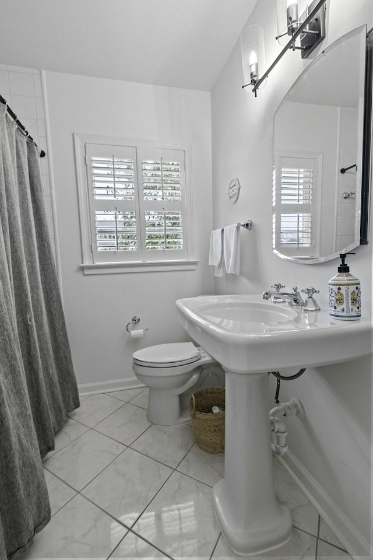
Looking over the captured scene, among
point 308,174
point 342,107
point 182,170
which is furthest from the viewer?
point 182,170

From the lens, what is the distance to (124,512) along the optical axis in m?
1.09

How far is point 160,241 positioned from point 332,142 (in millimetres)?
1390

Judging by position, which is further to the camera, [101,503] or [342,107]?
[101,503]

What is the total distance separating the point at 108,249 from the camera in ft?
6.68

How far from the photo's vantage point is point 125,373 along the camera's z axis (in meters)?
2.15

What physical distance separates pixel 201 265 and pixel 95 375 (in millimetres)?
1208

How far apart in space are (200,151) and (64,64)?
108 cm

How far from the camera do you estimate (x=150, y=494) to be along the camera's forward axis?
3.83 feet

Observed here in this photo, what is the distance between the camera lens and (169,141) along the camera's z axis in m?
2.10

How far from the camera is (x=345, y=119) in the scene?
896mm

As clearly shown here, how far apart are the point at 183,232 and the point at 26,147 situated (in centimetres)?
116

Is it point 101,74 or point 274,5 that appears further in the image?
point 101,74

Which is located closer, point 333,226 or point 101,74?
point 333,226

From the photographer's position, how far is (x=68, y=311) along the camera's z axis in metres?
2.00

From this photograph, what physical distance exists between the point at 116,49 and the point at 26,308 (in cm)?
169

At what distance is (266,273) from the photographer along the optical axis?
1467 millimetres

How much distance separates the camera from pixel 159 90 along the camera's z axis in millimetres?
2047

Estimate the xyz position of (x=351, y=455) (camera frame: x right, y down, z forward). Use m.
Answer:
(0.57, 0.60, 0.92)

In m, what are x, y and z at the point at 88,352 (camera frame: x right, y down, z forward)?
(-0.75, 0.56, 2.05)

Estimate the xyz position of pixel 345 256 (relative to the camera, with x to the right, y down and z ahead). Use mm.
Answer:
(527, -76, 889)

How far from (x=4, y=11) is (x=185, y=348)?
2.15m

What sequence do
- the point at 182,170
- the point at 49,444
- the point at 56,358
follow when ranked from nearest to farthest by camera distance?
1. the point at 49,444
2. the point at 56,358
3. the point at 182,170
